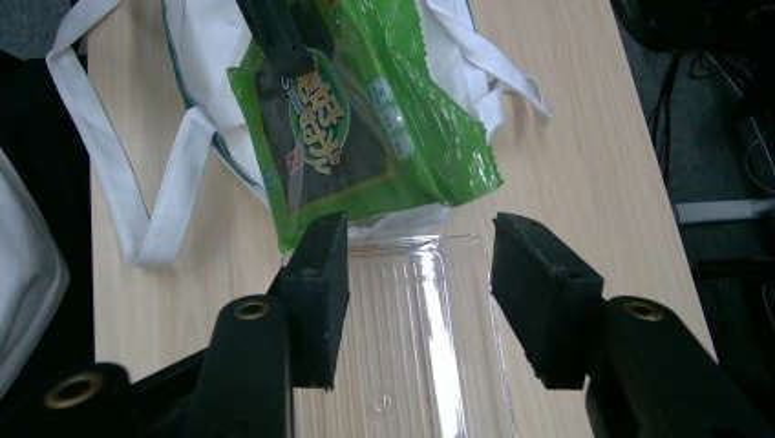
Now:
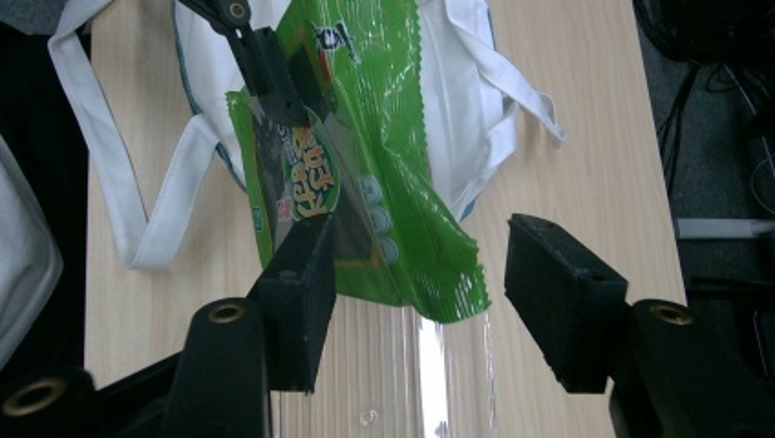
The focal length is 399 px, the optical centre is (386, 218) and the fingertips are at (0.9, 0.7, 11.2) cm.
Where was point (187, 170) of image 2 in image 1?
[186, 163]
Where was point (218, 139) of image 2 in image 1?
[214, 129]
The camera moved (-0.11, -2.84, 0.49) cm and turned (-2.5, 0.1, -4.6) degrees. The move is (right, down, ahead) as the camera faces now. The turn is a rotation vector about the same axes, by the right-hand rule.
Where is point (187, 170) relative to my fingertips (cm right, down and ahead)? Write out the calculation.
In image 1: (186, 163)
Lens distortion: small
With the camera's turn undone = (186, 163) rotated by (2.5, -0.1, 4.6) degrees = (189, 129)
Shift in y = 129 - 170 = -41 px
Pixels from centre = 129 - 218 = -89 px
Depth = (focal length * move down - pixels from centre * move ahead) / shift = (399 * (-2.84) - (-89) * 0.49) / (-41) = (-1133.16 - (-43.61)) / (-41) = -1089.55 / (-41) = 26.6 cm
Right of the camera = (x - centre x) * depth / focal length = (187 - 386) * 26.6 / 399 = -13.3 cm
Down from the camera = (y - centre y) * depth / focal length = (170 - 218) * 26.6 / 399 = -3.2 cm
From the fingertips = (right, down, depth) - fingertips = (-13.3, -3.2, 26.6) - (0.9, 0.7, 11.2) = (-14.2, -3.9, 15.4) cm
Between the fingers? no
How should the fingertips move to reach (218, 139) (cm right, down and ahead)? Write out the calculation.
In image 1: (214, 129)
Lens distortion: small
With the camera's turn undone = (214, 129) rotated by (2.5, -0.1, 4.6) degrees = (220, 97)
Shift in y = 97 - 139 = -42 px
Pixels from centre = 97 - 218 = -121 px
Depth = (focal length * move down - pixels from centre * move ahead) / shift = (399 * (-2.84) - (-121) * 0.49) / (-42) = (-1133.16 - (-59.29)) / (-42) = -1073.87 / (-42) = 25.6 cm
Right of the camera = (x - centre x) * depth / focal length = (218 - 386) * 25.6 / 399 = -10.8 cm
Down from the camera = (y - centre y) * depth / focal length = (139 - 218) * 25.6 / 399 = -5.1 cm
From the fingertips = (right, down, depth) - fingertips = (-10.8, -5.1, 25.6) - (0.9, 0.7, 11.2) = (-11.7, -5.8, 14.4) cm
Between the fingers? no
